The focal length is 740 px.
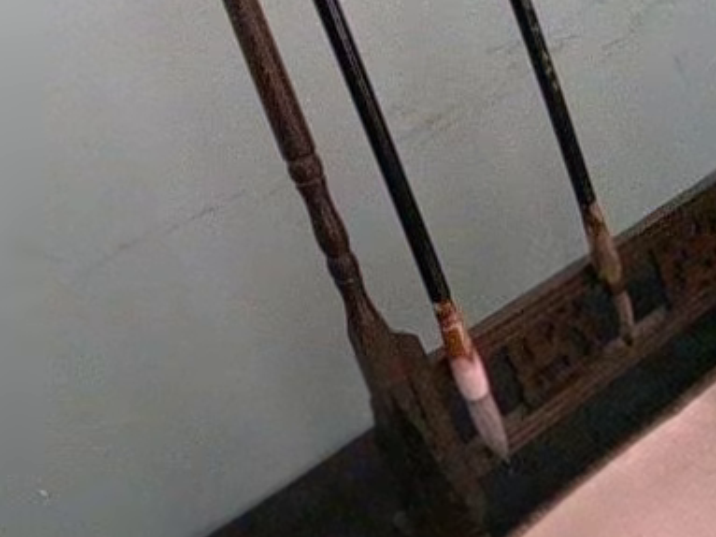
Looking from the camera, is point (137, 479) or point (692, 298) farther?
point (137, 479)

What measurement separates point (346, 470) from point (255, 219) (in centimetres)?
14.4

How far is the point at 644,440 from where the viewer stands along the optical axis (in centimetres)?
30.2

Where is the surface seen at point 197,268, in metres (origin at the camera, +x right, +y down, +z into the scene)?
(-0.090, 0.000, 0.409)

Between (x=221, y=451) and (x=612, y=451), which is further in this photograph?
(x=221, y=451)

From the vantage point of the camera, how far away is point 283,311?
43.6 cm

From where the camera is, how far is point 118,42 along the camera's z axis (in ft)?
1.205

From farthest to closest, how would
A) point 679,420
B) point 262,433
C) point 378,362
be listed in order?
point 262,433 → point 679,420 → point 378,362

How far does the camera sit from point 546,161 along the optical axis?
0.493m

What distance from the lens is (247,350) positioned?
0.431 meters

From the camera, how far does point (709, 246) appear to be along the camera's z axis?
1.140 ft

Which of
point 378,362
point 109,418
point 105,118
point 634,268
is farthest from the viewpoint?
point 109,418

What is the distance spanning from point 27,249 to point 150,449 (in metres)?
0.133

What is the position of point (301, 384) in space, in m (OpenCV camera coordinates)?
(-0.035, 0.069, 0.449)

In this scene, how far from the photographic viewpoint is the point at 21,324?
376 mm

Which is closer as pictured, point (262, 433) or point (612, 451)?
point (612, 451)

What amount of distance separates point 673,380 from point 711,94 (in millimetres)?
292

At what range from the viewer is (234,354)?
42.8 centimetres

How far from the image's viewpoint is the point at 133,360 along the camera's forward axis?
0.404 m

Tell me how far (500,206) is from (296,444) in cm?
19.7

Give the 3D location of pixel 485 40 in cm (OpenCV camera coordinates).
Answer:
(7.9, -14.3, 45.8)

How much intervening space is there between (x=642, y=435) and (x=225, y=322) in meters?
0.221

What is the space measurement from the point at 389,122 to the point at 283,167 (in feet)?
0.237
